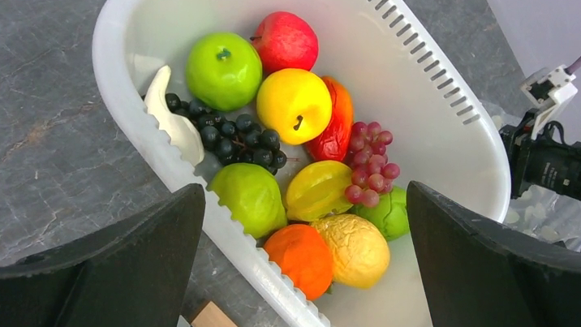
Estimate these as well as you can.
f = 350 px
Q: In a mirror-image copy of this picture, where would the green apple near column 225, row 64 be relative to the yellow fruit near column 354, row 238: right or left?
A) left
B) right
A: B
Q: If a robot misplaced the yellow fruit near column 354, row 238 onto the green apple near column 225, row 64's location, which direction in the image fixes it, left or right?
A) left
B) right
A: B
